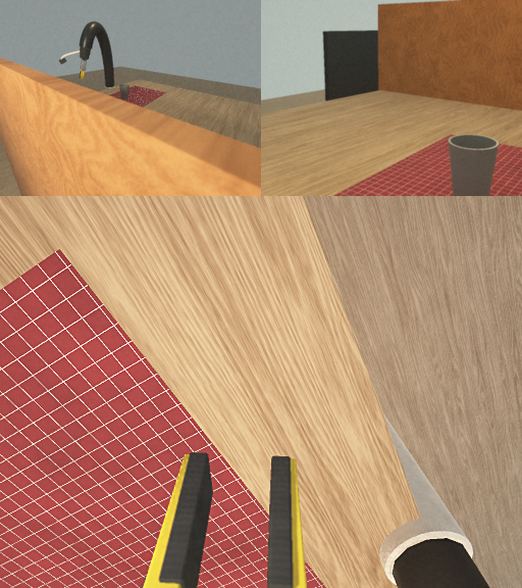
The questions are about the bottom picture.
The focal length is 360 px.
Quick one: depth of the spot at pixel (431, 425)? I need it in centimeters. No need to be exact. 129 centimeters
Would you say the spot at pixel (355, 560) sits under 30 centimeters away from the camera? Nope
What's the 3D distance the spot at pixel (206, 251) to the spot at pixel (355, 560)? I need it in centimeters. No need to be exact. 34 centimeters
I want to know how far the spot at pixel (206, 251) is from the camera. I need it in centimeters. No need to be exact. 24 centimeters
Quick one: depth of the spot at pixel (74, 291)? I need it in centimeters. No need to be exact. 25 centimeters
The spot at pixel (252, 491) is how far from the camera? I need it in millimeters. 339 millimeters
